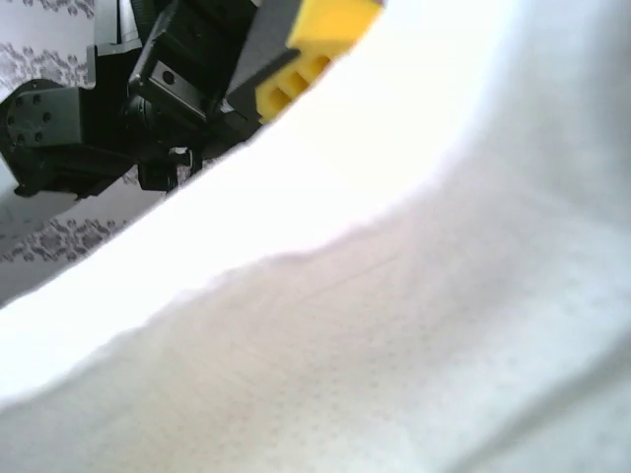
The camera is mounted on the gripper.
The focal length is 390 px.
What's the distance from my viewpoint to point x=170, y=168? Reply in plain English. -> Close to 26.2 cm.
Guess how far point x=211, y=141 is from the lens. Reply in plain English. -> Approximately 20.4 cm.
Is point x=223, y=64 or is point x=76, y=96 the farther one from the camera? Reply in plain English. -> Probably point x=76, y=96.
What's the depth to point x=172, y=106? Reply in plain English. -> Point x=172, y=106 sits about 17.0 cm away.
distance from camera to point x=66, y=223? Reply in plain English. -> 64.7 cm.
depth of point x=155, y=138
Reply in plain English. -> 23.5 cm.
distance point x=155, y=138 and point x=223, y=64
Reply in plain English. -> ~8.0 cm
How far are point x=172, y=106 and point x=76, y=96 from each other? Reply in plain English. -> Approximately 11.3 cm.
